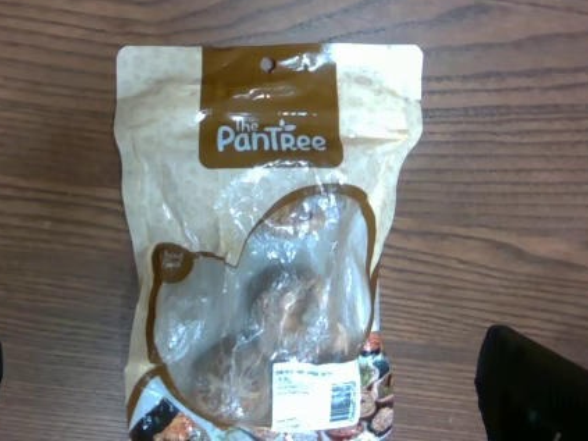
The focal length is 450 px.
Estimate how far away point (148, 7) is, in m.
0.228
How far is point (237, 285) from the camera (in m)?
0.230
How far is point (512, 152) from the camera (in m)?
0.247
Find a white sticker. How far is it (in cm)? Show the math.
Position in the image: (317, 393)
Endpoints: (273, 398), (360, 394)
Span in pixels = sqrt((360 - 273)^2 + (398 - 394)^2) = 87 px
True span ≈ 4.8 cm
Depth = focal length * true span / span in pixels = 450 * 4.8 / 87 = 24.8 cm
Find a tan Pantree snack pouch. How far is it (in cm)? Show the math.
Position in the image: (267, 132)
Endpoints: (132, 242), (382, 242)
Span in pixels = 382 - 132 = 250 px
True span ≈ 13.3 cm
Depth = focal length * true span / span in pixels = 450 * 13.3 / 250 = 23.9 cm
